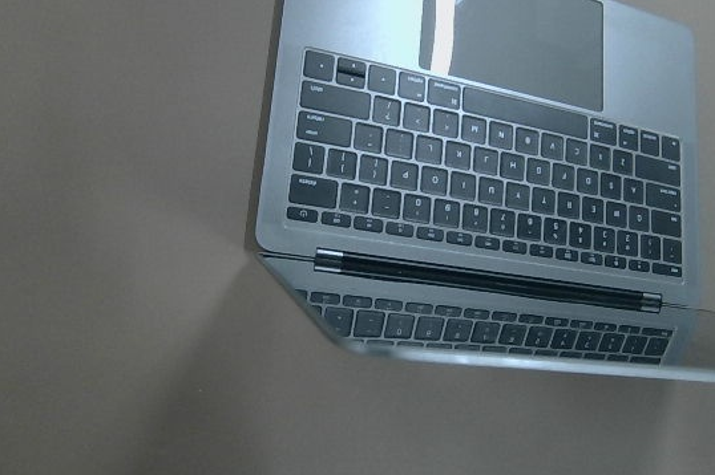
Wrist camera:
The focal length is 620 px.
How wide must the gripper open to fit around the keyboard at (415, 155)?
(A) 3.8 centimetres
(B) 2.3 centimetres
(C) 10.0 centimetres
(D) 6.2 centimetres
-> C
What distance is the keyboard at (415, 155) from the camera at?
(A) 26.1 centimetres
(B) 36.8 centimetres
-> B
